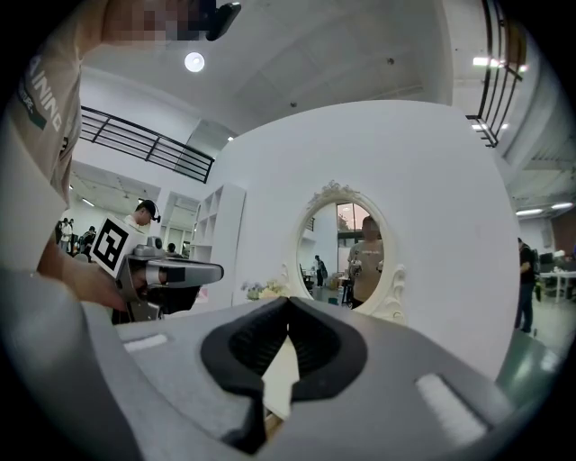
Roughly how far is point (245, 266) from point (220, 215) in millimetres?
548

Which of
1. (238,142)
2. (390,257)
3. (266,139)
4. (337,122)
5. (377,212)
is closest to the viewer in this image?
(390,257)

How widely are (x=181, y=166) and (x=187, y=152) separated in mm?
589

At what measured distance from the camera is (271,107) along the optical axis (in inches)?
144.91

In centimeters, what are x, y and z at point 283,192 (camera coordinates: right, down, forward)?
(-2.1, -28.0, 102.6)

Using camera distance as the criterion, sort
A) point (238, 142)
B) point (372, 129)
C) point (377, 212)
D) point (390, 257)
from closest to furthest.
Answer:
point (390, 257), point (377, 212), point (372, 129), point (238, 142)

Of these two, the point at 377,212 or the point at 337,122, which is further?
the point at 337,122

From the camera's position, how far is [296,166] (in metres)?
1.009

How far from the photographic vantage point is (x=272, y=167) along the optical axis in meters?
1.227

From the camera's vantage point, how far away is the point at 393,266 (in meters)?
0.459

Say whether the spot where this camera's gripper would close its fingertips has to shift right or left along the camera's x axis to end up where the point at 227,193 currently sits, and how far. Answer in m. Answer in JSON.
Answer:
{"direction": "left", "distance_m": 0.613}

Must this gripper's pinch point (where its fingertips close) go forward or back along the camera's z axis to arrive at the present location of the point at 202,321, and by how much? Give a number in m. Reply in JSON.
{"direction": "back", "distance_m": 0.049}

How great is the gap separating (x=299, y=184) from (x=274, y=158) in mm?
521

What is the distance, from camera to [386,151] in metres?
0.582

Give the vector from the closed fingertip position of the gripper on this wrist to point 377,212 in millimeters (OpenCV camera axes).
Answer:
(419, -128, 441)

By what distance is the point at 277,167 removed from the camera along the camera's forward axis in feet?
3.844

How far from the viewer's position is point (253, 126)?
4.058m

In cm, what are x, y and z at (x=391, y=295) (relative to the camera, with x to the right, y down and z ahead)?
(42.3, 27.1, 43.3)

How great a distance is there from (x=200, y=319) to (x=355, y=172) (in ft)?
2.760

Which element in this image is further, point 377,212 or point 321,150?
point 321,150

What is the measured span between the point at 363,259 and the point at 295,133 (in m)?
1.223

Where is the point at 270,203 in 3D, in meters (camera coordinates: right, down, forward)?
(-0.134, -0.202, 1.102)

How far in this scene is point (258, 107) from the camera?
3672mm

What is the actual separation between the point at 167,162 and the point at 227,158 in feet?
5.827

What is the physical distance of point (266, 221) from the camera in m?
1.074

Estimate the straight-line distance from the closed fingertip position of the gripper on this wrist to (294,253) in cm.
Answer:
70.9

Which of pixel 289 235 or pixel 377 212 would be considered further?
pixel 289 235
